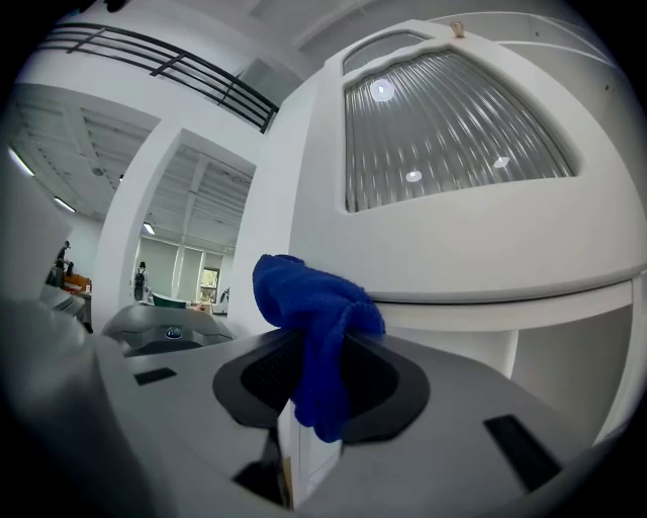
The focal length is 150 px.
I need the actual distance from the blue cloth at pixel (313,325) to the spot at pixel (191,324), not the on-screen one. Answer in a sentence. My estimate is 0.621m.
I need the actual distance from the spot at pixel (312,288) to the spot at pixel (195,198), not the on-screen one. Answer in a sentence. My estimate is 3.010m.
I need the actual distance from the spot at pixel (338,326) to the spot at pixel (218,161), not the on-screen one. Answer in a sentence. My estimate is 1.776m.
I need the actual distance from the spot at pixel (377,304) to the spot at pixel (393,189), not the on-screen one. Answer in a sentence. My estimate is 0.076m.
